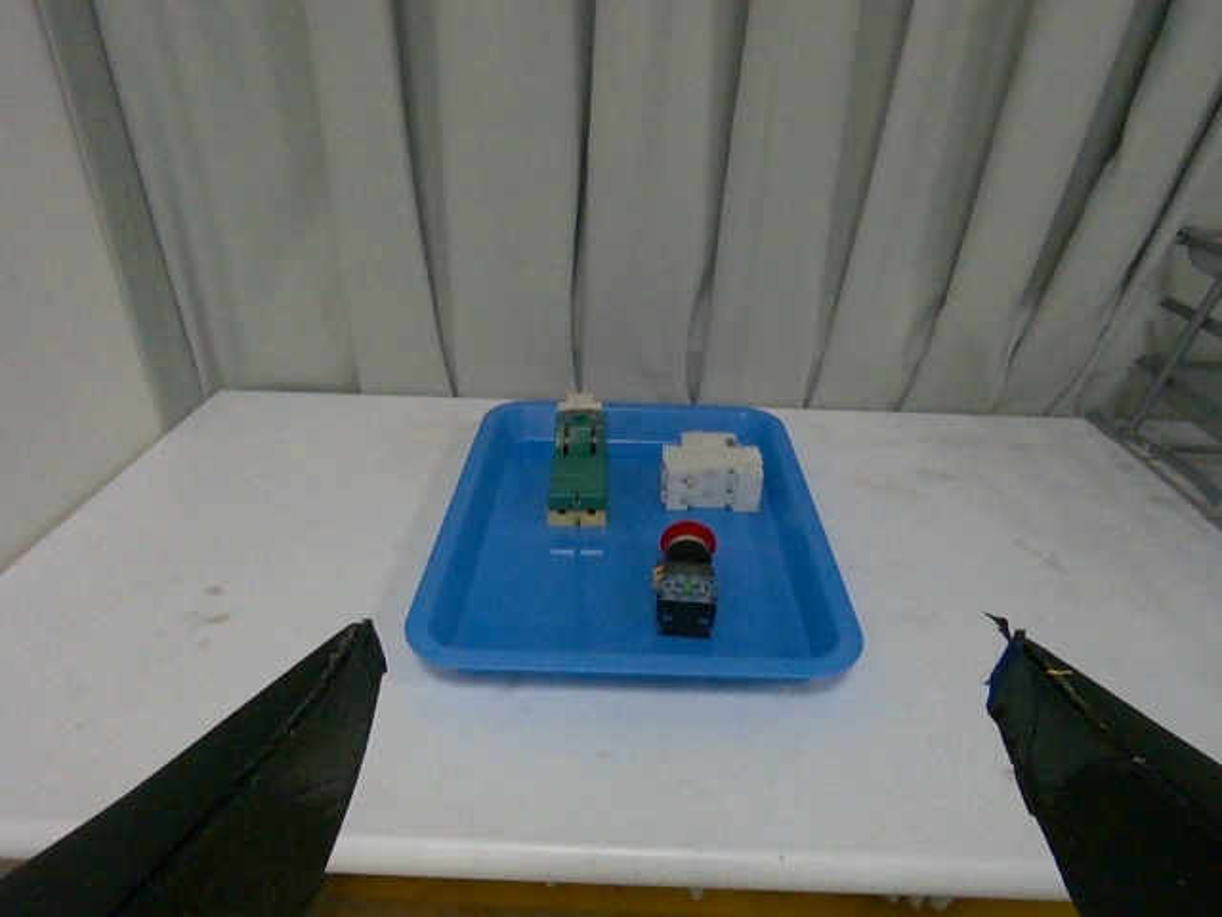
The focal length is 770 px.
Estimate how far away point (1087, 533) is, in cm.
58.1
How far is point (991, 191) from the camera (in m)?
0.616
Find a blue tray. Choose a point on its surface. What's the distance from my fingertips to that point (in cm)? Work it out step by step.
Where the fingertips would meet: at (677, 630), depth ~ 10.2 cm
Blue tray: at (520, 597), depth ~ 50.4 cm
Ahead = object depth - fingertip depth = 50.4 - 10.2 = 40.2 cm
Right of the fingertips ~ -6.8 cm
Down from the fingertips ~ 6.3 cm
Straight-line distance = sqrt(ahead**2 + right**2 + down**2) = sqrt(40.2**2 + (-6.8)**2 + 6.3**2) = 41.3 cm
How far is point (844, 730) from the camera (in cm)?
41.5
